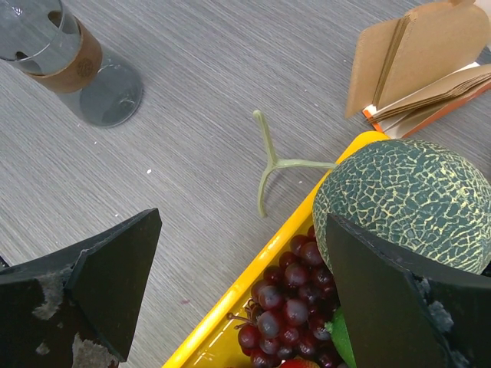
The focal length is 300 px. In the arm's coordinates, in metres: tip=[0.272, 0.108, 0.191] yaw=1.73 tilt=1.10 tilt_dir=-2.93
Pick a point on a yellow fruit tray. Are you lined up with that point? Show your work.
Yellow fruit tray: pixel (212, 346)
Where the gripper would land if it went straight down: (261, 237)
Offset right in the image ≈ -0.050 m
Offset up in the image ≈ -0.107 m
Image right, in the arm's axes = (cos(yaw), sin(yaw)) = (cos(1.73), sin(1.73)) = (-0.159, 0.987)
Image up, in the arm's axes = (-sin(yaw), cos(yaw)) = (-0.987, -0.159)
Move = offset right × image right + offset up × image up = -0.050 × (-0.159, 0.987) + (-0.107) × (-0.987, -0.159) = (0.114, -0.032) m
Goal = tip + move = (0.272, 0.108) + (0.114, -0.032) = (0.386, 0.076) m
Length of the move = √(0.114² + (-0.032)²) = 0.118 m
Lined up (within 0.02 m)? 0.118 ≥ 0.02, so no
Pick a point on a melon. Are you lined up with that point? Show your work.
Melon: pixel (413, 192)
Where the gripper would land if it went straight down: (261, 237)
Offset right in the image ≈ 0.095 m
Offset up in the image ≈ 0.017 m
Image right, in the arm's axes = (cos(yaw), sin(yaw)) = (cos(1.73), sin(1.73)) = (-0.159, 0.987)
Image up, in the arm's axes = (-sin(yaw), cos(yaw)) = (-0.987, -0.159)
Move = offset right × image right + offset up × image up = 0.095 × (-0.159, 0.987) + 0.017 × (-0.987, -0.159) = (-0.032, 0.091) m
Goal = tip + move = (0.272, 0.108) + (-0.032, 0.091) = (0.240, 0.199) m
Length of the move = √((-0.032)² + 0.091²) = 0.096 m
Lined up (within 0.02 m)? 0.096 ≥ 0.02, so no
